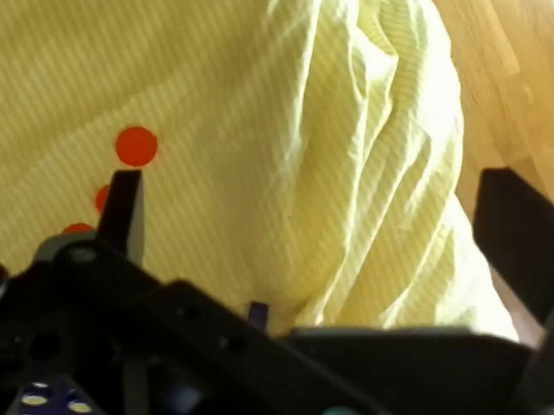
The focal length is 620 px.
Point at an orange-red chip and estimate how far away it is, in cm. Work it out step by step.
Location: (135, 143)
Edges: (115, 146), (157, 146)
Apparent size = 157 - 115 = 42 px
Physical size: about 3.3 cm
Depth = focal length * physical size / apparent size = 620 * 3.3 / 42 = 48.7 cm
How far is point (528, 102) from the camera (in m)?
1.34
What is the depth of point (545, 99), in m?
1.34
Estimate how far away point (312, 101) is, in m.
0.48
